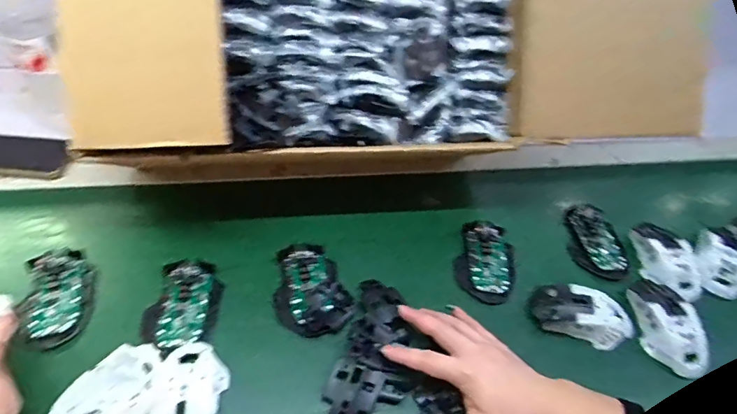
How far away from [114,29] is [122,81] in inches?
1.87

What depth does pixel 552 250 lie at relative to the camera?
602 mm

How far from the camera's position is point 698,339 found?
512 millimetres

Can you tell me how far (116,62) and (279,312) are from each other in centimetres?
30.4

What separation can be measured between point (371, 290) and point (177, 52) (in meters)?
0.318

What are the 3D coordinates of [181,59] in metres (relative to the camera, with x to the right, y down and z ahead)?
(-0.174, -0.137, 0.431)

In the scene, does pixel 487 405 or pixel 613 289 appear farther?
pixel 613 289

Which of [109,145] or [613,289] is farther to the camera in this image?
[613,289]

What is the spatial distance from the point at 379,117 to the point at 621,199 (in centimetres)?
46.9

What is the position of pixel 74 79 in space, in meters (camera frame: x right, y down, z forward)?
(-0.289, -0.126, 0.457)

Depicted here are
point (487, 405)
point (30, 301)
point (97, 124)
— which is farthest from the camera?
point (30, 301)

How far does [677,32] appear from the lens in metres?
0.443

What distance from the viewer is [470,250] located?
1.956ft

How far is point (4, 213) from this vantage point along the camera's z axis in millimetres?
577

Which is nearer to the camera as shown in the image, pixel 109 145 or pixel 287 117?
pixel 109 145

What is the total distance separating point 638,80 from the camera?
0.600 metres

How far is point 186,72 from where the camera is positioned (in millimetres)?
431

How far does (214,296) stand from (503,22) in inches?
18.39

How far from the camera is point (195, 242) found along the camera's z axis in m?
0.566

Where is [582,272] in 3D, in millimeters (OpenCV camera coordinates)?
(269, 82, 584)

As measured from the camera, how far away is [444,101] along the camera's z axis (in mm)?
568

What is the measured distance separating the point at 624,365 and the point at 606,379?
0.031 metres

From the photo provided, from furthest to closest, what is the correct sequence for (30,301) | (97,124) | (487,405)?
(30,301), (97,124), (487,405)
